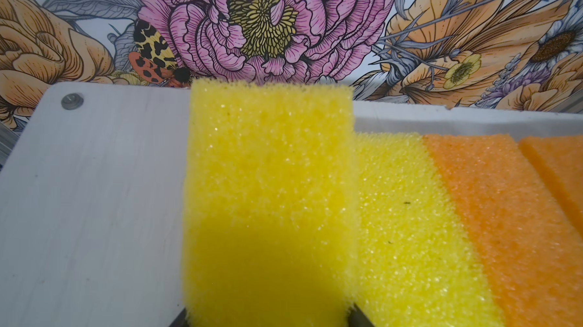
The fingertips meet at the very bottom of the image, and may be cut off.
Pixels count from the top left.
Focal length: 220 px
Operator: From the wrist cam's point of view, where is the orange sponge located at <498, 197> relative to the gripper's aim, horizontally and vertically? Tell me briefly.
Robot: Roughly 5.2 inches right and 1.0 inches up.
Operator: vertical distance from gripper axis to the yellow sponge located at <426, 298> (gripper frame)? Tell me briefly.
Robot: 0.2 inches up in the tool frame.
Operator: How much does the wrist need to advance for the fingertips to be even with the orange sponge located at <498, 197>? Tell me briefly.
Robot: 1.9 inches ahead.
